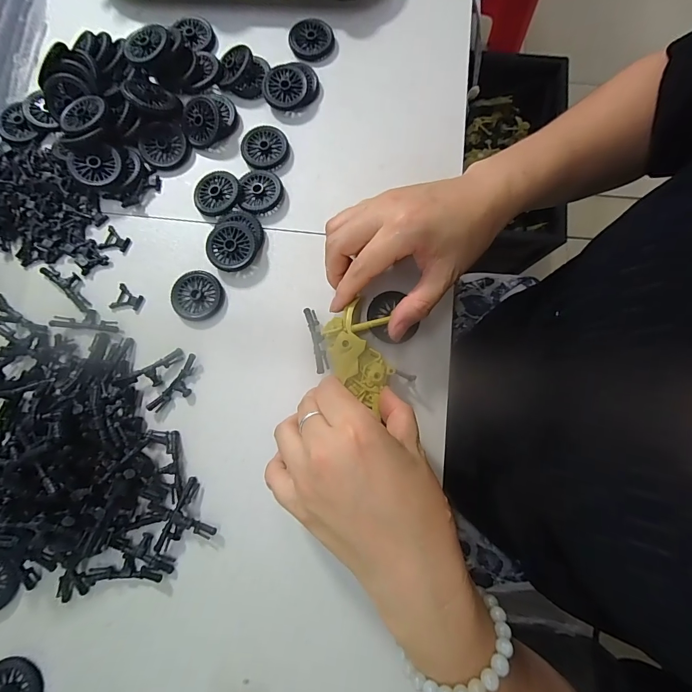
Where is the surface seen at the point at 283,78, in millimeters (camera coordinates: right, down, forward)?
(-52, -219, 302)

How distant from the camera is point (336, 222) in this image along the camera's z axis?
0.816 feet

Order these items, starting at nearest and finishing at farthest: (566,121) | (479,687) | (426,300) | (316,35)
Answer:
(479,687), (426,300), (566,121), (316,35)

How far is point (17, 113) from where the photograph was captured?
30.2cm

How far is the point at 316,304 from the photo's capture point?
0.916 ft

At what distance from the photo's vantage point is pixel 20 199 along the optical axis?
289mm

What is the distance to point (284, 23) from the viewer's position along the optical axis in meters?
0.327

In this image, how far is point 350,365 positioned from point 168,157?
0.228m

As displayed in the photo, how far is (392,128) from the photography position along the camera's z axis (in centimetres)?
30.9

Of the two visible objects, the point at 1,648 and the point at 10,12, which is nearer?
the point at 1,648

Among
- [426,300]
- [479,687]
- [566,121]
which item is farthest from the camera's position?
[566,121]

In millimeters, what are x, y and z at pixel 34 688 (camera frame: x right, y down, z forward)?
(-199, 219, 235)

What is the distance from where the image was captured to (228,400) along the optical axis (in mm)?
270

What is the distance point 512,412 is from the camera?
345 millimetres

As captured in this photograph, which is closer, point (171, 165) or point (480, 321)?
point (171, 165)

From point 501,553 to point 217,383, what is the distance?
343 mm

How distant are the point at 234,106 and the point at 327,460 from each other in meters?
0.302

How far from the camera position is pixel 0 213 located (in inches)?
11.35

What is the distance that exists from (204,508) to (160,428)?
65 millimetres

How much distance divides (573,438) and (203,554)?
30.8 cm

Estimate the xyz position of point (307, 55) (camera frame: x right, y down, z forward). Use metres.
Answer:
(-0.034, -0.250, 0.316)

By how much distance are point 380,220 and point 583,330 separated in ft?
0.695

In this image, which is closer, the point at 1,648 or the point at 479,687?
the point at 479,687
